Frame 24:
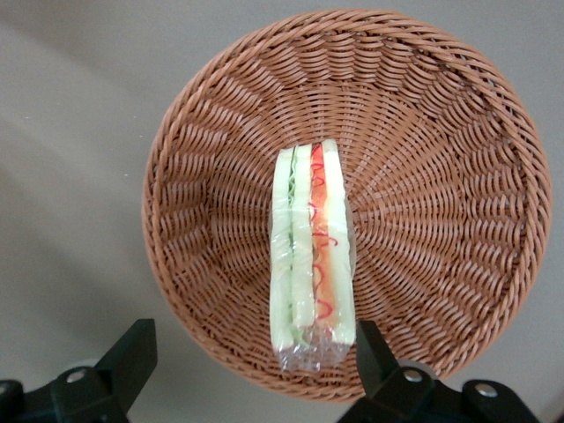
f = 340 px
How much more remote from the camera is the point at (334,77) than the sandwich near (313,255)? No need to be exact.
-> 2 in
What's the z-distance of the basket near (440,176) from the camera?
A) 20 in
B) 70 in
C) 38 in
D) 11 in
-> D) 11 in
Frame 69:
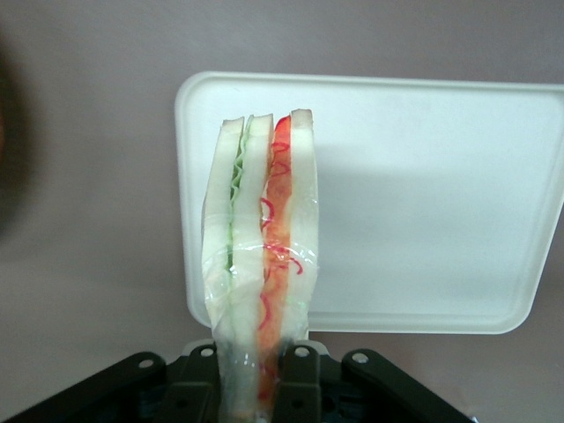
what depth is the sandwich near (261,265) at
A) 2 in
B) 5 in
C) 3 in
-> B) 5 in
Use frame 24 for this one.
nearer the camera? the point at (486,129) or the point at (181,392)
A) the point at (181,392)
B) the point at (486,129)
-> B) the point at (486,129)
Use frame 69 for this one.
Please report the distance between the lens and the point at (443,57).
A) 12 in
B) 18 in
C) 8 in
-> A) 12 in
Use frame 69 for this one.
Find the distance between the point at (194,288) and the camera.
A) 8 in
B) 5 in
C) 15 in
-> C) 15 in
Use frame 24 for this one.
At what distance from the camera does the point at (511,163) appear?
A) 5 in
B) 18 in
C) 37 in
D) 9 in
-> D) 9 in
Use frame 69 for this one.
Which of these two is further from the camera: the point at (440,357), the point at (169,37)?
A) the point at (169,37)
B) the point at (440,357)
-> B) the point at (440,357)
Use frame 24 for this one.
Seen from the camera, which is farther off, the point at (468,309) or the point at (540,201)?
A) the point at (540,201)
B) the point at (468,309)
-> B) the point at (468,309)
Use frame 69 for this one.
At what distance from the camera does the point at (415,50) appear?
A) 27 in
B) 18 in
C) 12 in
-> C) 12 in
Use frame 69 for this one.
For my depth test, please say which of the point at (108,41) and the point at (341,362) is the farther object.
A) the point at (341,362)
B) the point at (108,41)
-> B) the point at (108,41)
